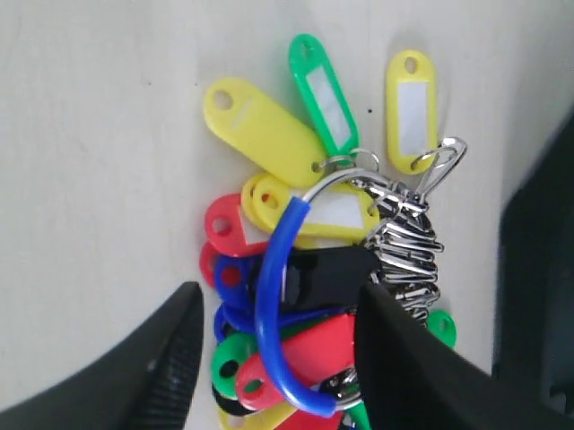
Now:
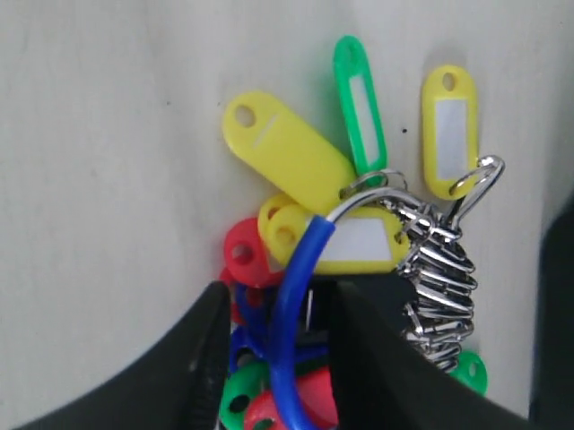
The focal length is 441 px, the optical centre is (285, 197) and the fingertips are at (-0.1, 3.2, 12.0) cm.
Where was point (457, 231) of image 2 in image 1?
[424, 205]
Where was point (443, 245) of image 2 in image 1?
[409, 219]
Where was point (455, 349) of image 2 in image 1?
[423, 314]
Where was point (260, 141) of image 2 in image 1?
[238, 123]
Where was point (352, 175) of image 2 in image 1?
[323, 153]
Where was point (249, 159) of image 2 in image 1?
[229, 139]
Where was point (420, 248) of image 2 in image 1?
[387, 223]
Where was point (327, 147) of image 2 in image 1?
[300, 128]
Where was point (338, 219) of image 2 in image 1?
[313, 199]
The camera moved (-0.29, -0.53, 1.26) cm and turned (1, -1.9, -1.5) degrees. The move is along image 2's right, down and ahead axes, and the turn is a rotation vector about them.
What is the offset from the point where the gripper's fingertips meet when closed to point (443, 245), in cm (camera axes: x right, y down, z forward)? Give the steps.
Same point in image 1: (409, 219)
Lens distortion: small
Corrected for the turn = (409, 219) rotated by (-1, 1.9, 1.5) degrees = (424, 230)
Disparity in x = 424 − 443 = -19 px
Pixels from centre = 424 − 285 = 139 px
Depth = (focal length × move right − pixels from centre × move ahead) / disparity = (441 × (-0.29) − 139 × 1.26) / (-19) = (-127.89 − 175.14) / (-19) = -303.03 / (-19) = 15.9 cm
Right of the camera = (x − centre x) × depth / focal length = (443 − 285) × 15.9 / 441 = 5.7 cm
Down from the camera = (y − centre y) × depth / focal length = (245 − 197) × 15.9 / 441 = 1.7 cm
Offset = (right, down, depth) − fingertips = (5.7, 1.7, 15.9) − (-0.1, 3.2, 12.0) = (5.8, -1.5, 3.9) cm
If I closed now, would that point be between the fingertips? no
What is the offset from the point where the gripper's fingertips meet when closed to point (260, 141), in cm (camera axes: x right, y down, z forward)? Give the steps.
Same point in image 1: (238, 123)
Lens distortion: small
Corrected for the turn = (238, 123) rotated by (-1, 1.9, 1.5) degrees = (255, 130)
Disparity in y = 130 − 141 = -11 px
Pixels from centre = 130 − 197 = -67 px
Depth = (focal length × move down − pixels from centre × move ahead) / disparity = (441 × (-0.53) − (-67) × 1.26) / (-11) = (-233.73 − (-84.42)) / (-11) = -149.31 / (-11) = 13.6 cm
Right of the camera = (x − centre x) × depth / focal length = (260 − 285) × 13.6 / 441 = -0.8 cm
Down from the camera = (y − centre y) × depth / focal length = (141 − 197) × 13.6 / 441 = -1.7 cm
Offset = (right, down, depth) − fingertips = (-0.8, -1.7, 13.6) − (-0.1, 3.2, 12.0) = (-0.7, -4.9, 1.6) cm
If I closed now, would that point be between the fingertips? no
